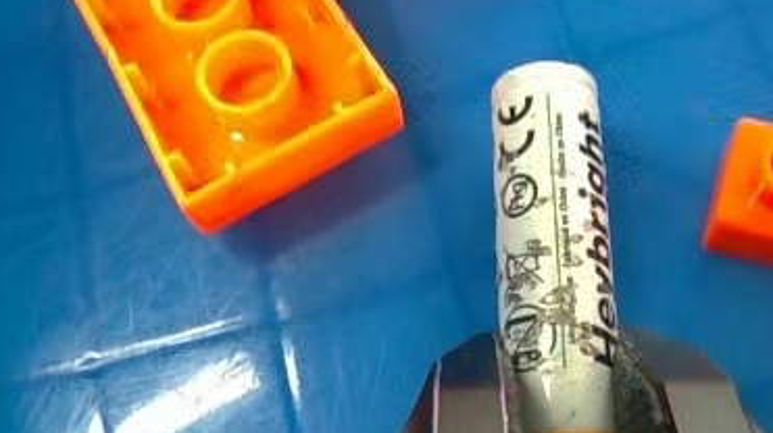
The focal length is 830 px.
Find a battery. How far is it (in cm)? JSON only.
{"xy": [549, 257], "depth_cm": 10.5}
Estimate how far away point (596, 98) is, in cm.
11.6
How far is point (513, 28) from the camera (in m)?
0.133
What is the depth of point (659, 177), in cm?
12.3
